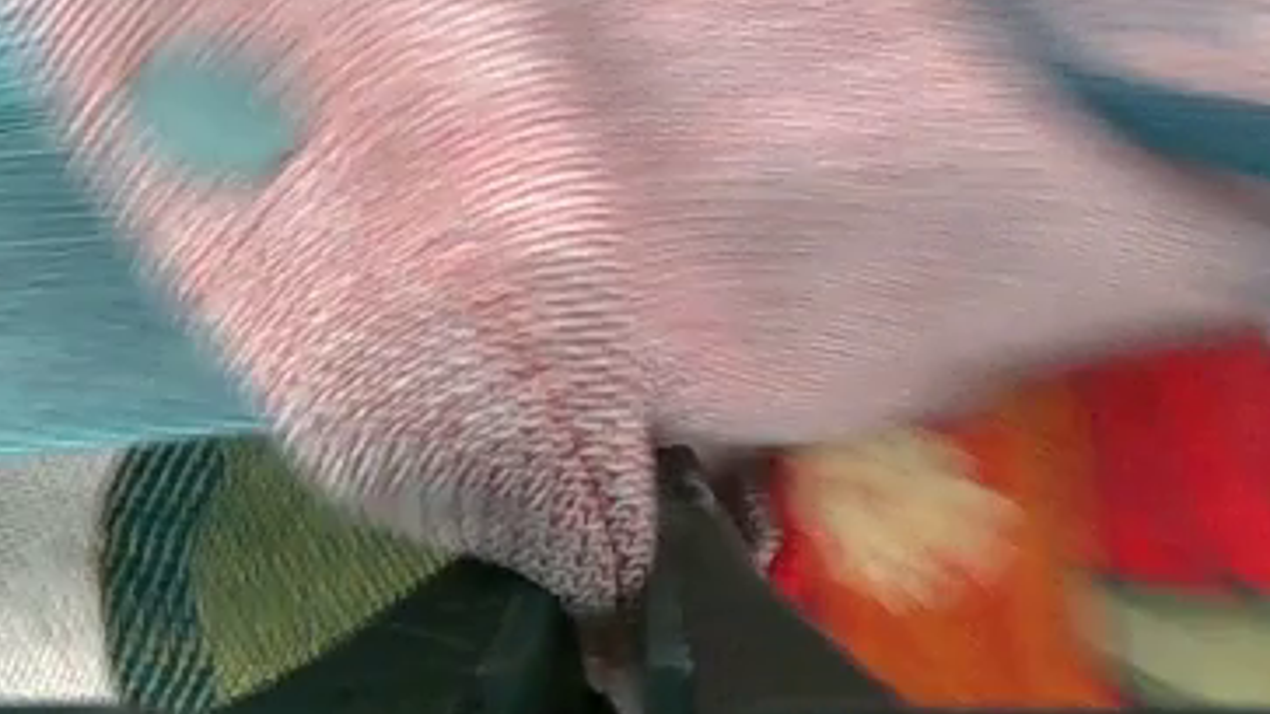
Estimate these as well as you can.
> distance camera the small snap at (204, 113)
Options: 11 in | 3 in | 5 in | 22 in
5 in
